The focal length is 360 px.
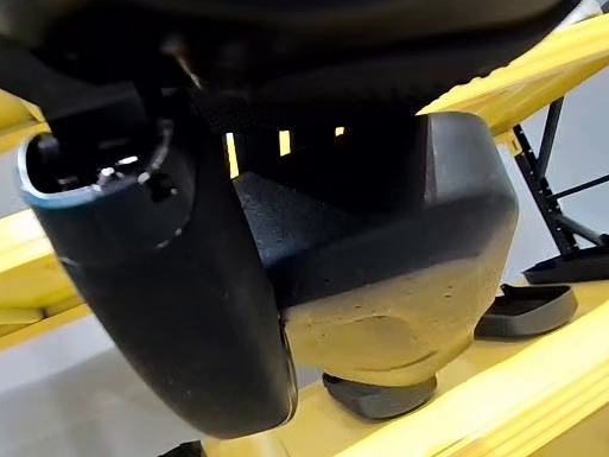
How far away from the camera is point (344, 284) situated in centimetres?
7.6

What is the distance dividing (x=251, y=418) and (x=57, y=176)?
0.062m

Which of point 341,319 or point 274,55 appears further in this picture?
point 341,319

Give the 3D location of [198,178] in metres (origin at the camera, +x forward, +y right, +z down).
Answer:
(0.057, -0.017, -0.008)

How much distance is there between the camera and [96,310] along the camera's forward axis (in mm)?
60

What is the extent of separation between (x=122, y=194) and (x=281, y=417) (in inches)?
2.43

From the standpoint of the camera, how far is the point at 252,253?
0.067 m

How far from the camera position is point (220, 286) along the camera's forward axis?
0.060 metres

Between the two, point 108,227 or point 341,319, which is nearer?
point 108,227

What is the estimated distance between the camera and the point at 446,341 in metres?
0.095

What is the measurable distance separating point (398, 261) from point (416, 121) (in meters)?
0.033

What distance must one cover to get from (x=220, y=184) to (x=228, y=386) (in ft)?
0.135

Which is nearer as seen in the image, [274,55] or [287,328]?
[274,55]

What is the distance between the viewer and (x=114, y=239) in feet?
0.171

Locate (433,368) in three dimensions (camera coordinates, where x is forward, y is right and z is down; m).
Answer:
(0.103, 0.037, 0.040)

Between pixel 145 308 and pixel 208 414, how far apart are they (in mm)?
32

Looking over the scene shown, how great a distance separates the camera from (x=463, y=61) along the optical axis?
60 millimetres

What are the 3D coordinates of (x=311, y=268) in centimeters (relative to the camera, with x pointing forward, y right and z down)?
(7.5, 0.1, 0.9)

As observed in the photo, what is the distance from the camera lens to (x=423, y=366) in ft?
0.329

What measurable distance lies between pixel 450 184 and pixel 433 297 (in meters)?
0.025

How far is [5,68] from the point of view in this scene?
50 mm
